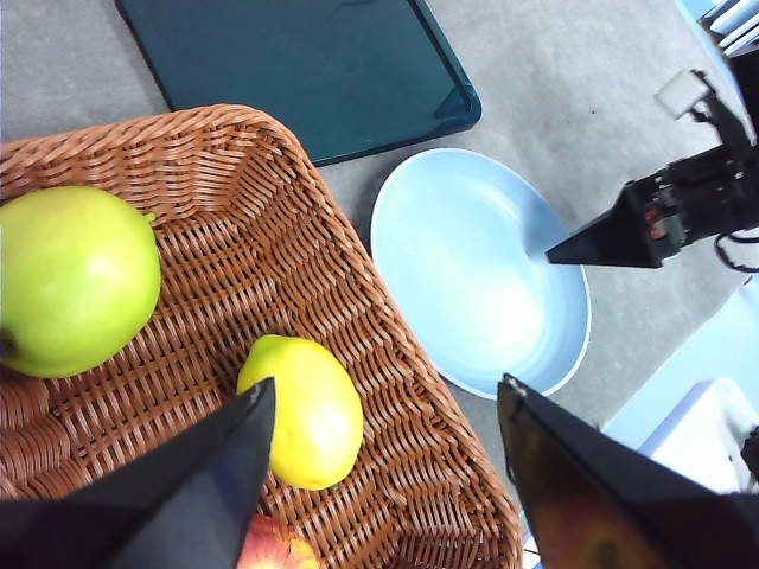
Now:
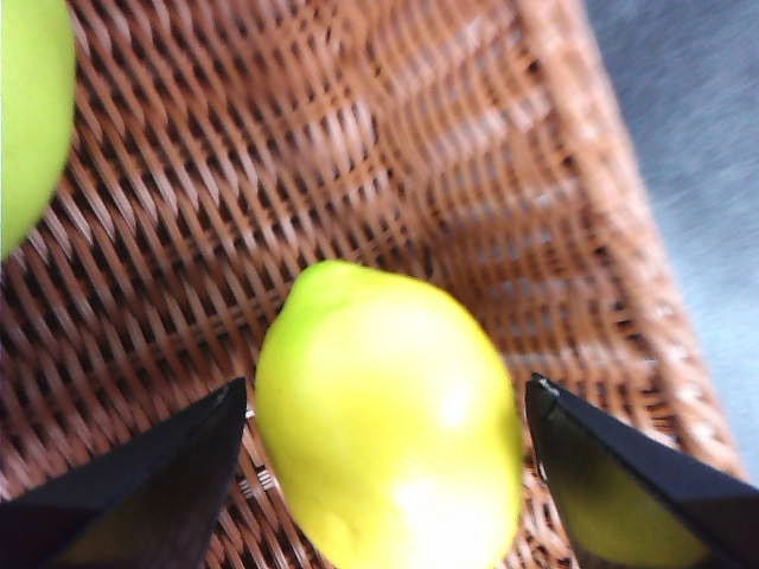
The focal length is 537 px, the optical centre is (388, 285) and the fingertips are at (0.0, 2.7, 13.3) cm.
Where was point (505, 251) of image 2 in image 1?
[346, 333]
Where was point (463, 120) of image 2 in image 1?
[317, 278]
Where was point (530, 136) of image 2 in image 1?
[346, 281]
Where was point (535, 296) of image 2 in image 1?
[361, 351]
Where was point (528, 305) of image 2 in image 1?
[359, 356]
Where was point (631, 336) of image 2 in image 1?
[401, 358]
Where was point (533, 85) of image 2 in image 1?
[343, 261]
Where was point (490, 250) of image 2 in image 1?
[340, 335]
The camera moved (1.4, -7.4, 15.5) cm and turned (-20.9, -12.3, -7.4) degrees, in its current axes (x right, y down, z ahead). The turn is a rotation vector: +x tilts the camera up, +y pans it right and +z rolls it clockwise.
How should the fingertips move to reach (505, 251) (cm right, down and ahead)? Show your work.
Match in image 1: (346, 333)
Lens distortion: small
With the camera's turn undone = (346, 333) rotated by (20.9, 12.3, 7.4) degrees = (471, 134)
Parallax in y = 134 - 251 = -117 px
Pixels from centre = 134 - 285 = -151 px
Depth = (focal length * move down - pixels from centre * move ahead) / parallax = (537 * (-7.4) - (-151) * 15.5) / (-117) = (-3973.8 - (-2340.5)) / (-117) = -1633.3 / (-117) = 14.0 cm
Right of the camera = (x - centre x) * depth / focal length = (505 - 388) * 14.0 / 537 = 3.1 cm
Down from the camera = (y - centre y) * depth / focal length = (251 - 285) * 14.0 / 537 = -0.9 cm
From the fingertips = (right, down, depth) - fingertips = (3.1, -0.9, 14.0) - (0.0, 2.7, 13.3) = (3.1, -3.6, 0.7) cm
Between the fingers? no
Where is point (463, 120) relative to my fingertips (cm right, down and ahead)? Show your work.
Match in image 1: (317, 278)
Lens distortion: small
With the camera's turn undone = (317, 278) rotated by (20.9, 12.3, 7.4) degrees = (448, 70)
Parallax in y = 70 - 120 = -50 px
Pixels from centre = 70 - 285 = -215 px
Depth = (focal length * move down - pixels from centre * move ahead) / parallax = (537 * (-7.4) - (-215) * 15.5) / (-50) = (-3973.8 - (-3332.5)) / (-50) = -641.3 / (-50) = 12.8 cm
Right of the camera = (x - centre x) * depth / focal length = (463 - 388) * 12.8 / 537 = 1.8 cm
Down from the camera = (y - centre y) * depth / focal length = (120 - 285) * 12.8 / 537 = -3.9 cm
From the fingertips = (right, down, depth) - fingertips = (1.8, -3.9, 12.8) - (0.0, 2.7, 13.3) = (1.8, -6.6, -0.5) cm
Between the fingers? no
